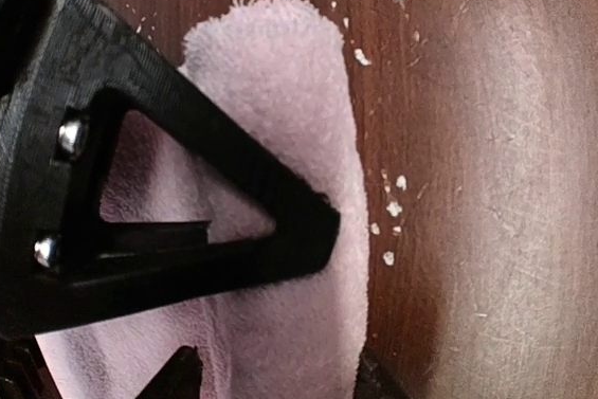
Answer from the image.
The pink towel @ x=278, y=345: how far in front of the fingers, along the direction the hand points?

1.3 cm

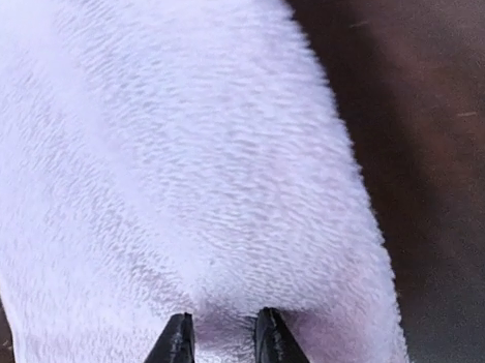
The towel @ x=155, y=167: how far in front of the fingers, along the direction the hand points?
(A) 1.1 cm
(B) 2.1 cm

B

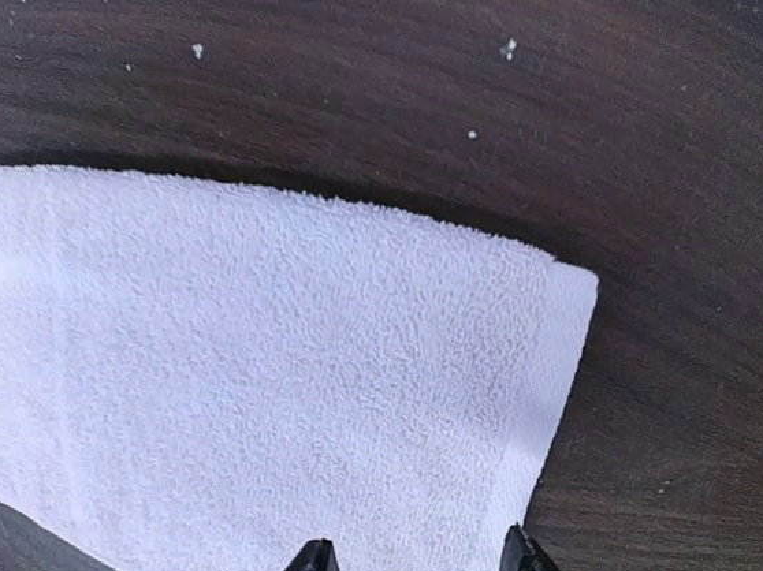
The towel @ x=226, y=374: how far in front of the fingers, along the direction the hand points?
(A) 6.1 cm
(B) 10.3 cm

A

